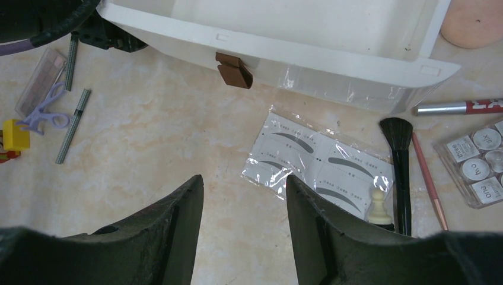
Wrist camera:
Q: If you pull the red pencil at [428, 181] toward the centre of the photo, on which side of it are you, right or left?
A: left
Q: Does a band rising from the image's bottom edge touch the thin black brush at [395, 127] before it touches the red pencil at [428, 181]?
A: no
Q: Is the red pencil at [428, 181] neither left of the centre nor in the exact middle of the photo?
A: yes
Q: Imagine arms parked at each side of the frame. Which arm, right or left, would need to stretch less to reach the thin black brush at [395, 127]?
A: right
